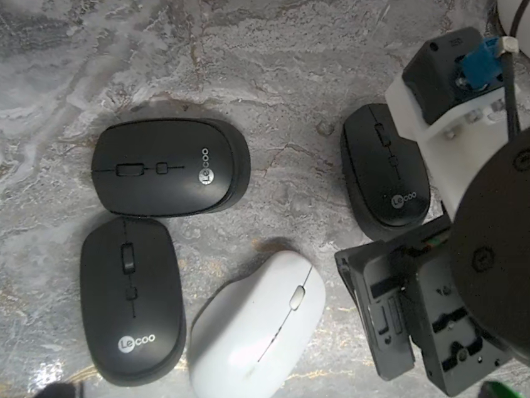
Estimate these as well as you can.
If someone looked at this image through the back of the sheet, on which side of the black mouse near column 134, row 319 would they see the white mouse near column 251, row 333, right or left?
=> Left.
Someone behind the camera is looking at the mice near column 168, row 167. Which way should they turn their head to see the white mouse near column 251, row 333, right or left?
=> Right.
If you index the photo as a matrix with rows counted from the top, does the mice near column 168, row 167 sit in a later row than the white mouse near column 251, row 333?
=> No.
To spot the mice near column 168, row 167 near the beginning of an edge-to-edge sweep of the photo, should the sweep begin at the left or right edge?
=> Left.
